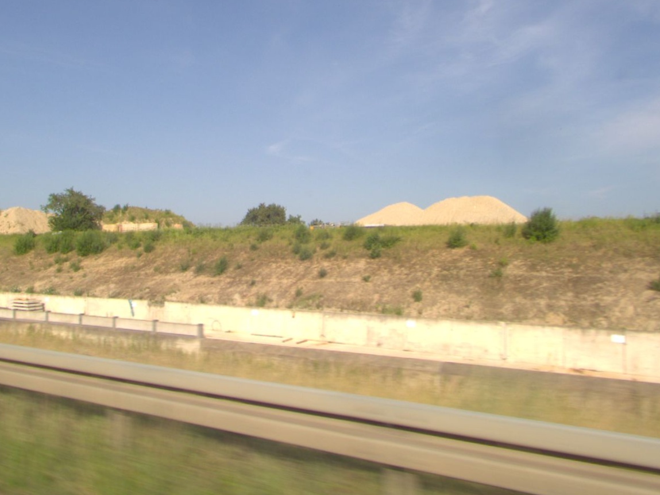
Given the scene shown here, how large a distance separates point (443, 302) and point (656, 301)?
12296mm

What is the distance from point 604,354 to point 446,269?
58.3ft

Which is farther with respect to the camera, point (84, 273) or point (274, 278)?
point (84, 273)

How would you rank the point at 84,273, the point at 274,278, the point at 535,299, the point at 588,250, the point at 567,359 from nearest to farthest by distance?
the point at 567,359 < the point at 535,299 < the point at 588,250 < the point at 274,278 < the point at 84,273

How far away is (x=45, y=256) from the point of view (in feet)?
215

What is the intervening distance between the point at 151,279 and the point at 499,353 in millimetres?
35299

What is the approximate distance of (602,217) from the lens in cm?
4630

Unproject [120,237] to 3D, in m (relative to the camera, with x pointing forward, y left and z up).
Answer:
(65.14, 25.05, 1.13)

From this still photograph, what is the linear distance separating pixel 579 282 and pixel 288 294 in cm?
2062

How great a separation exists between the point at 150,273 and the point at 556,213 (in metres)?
36.6

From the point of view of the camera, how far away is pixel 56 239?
66593 mm

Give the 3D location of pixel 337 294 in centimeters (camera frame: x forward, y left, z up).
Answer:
(4389, -45, -350)

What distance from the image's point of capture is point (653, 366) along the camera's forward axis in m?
26.7

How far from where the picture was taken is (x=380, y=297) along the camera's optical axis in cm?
4245

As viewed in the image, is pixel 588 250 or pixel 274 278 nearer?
pixel 588 250

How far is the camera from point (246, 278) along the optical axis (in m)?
49.5

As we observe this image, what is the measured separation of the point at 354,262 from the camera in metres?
48.6

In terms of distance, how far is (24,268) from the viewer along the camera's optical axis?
6320cm

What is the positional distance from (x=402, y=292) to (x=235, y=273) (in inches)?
644

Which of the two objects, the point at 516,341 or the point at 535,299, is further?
the point at 535,299

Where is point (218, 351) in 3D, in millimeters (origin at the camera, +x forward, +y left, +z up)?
(20878, 4212, -3768)

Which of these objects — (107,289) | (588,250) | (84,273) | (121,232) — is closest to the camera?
(588,250)

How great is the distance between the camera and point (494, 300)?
39455 millimetres
